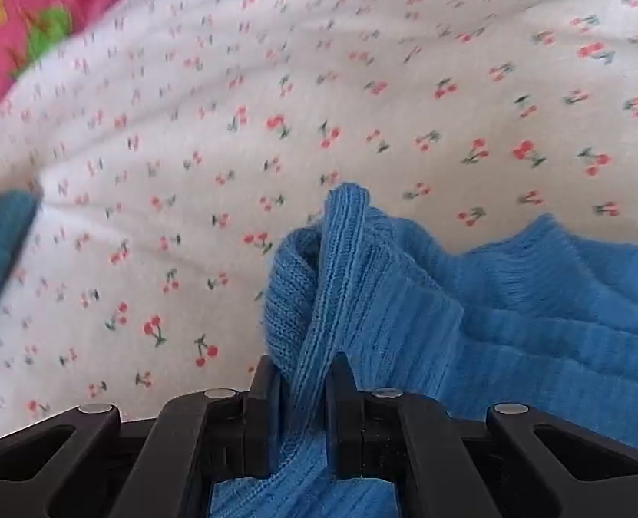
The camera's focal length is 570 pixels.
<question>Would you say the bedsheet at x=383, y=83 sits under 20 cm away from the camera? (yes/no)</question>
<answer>no</answer>
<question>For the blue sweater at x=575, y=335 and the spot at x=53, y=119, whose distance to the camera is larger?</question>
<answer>the spot at x=53, y=119</answer>
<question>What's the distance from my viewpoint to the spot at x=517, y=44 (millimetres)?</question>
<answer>about 303 mm</answer>
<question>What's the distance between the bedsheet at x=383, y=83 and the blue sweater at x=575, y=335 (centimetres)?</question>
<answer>about 20.0 cm</answer>
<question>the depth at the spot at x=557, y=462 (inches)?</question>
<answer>about 2.9 in</answer>
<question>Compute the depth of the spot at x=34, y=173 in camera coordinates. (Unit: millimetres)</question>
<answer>about 435 mm</answer>
